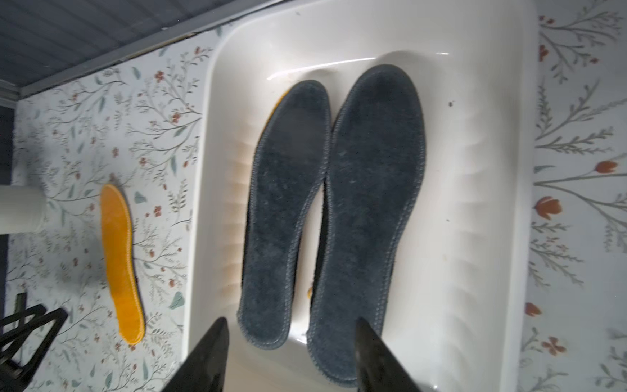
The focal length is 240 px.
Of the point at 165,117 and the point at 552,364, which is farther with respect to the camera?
the point at 165,117

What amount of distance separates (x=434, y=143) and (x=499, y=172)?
6.6 centimetres

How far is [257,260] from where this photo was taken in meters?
0.247

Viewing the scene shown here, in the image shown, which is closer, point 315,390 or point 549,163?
point 549,163

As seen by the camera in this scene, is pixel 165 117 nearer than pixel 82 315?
Yes

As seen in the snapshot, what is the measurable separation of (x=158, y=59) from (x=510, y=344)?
1.593 ft

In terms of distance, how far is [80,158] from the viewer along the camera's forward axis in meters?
0.417

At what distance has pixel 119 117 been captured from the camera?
1.246 ft

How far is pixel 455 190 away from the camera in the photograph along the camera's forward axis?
0.216 meters

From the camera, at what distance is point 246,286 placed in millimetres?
251

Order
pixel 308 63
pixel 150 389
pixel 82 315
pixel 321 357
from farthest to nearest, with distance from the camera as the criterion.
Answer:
pixel 82 315, pixel 150 389, pixel 308 63, pixel 321 357

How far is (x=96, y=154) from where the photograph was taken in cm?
40.0

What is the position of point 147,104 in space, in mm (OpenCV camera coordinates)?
(-260, -134, 357)

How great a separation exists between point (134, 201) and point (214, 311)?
0.770 feet

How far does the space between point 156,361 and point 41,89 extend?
61.4 centimetres

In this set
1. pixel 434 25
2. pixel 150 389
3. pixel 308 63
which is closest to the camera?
pixel 434 25

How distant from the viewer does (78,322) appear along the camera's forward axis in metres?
0.401

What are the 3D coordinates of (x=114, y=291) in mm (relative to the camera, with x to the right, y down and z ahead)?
(-315, 141, 358)

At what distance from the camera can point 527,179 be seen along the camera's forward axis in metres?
0.143

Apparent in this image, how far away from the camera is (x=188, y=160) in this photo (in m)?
0.326

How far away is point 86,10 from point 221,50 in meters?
0.296

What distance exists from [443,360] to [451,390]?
0.069ft

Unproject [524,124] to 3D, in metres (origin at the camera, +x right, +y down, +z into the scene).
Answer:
(0.115, -0.037, 0.144)
